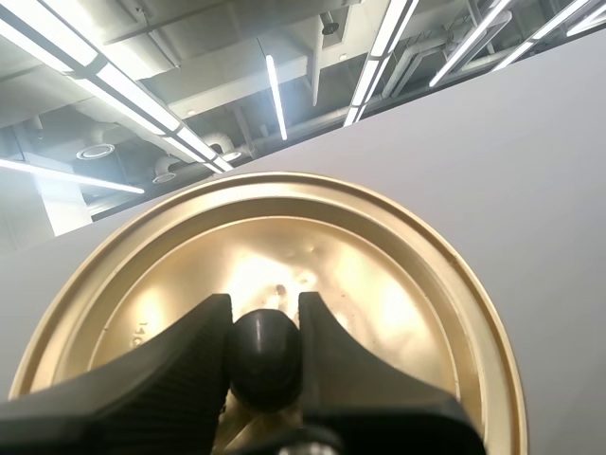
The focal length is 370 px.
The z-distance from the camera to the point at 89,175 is 394 cm.
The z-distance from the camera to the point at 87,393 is 6 cm.
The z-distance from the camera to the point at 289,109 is 453 cm.
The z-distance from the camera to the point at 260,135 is 448 cm.
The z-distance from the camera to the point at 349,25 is 361 cm.
